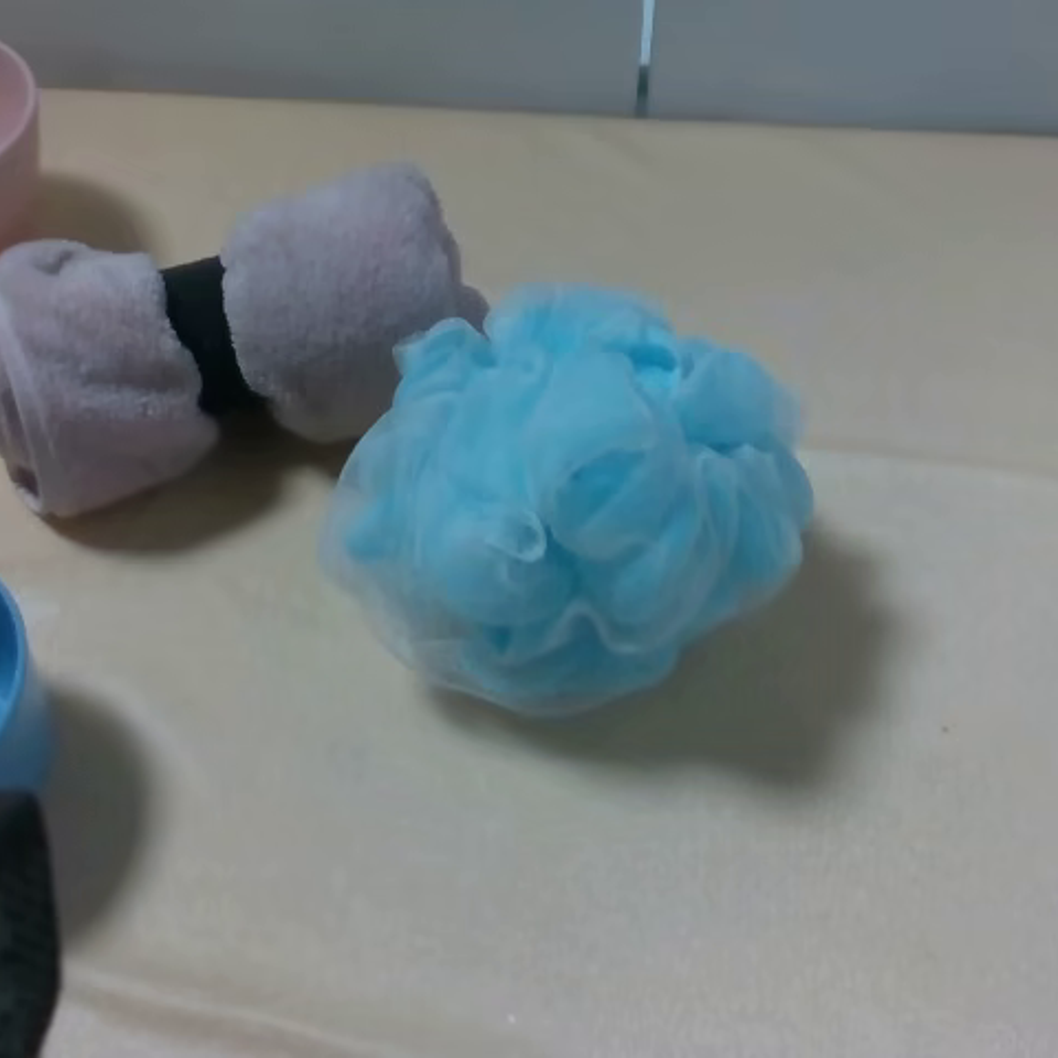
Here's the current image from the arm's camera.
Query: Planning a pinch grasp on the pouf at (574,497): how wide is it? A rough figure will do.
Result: Roughly 13 cm
